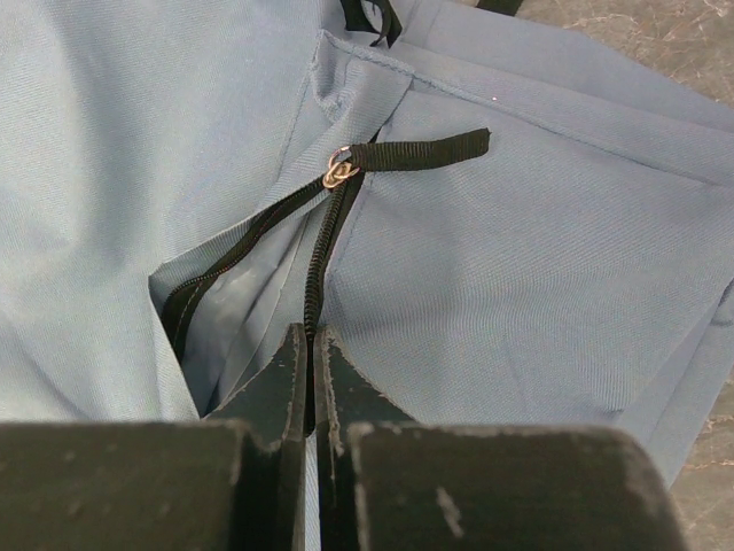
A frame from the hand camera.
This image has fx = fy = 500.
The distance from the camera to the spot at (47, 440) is 0.03 m.
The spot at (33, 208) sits 0.22 m from the camera.
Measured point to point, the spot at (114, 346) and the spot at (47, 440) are 0.23 m apart.
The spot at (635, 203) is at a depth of 0.25 m.
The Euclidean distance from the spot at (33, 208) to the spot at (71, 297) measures 0.05 m.
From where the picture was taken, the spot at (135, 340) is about 0.24 m away.
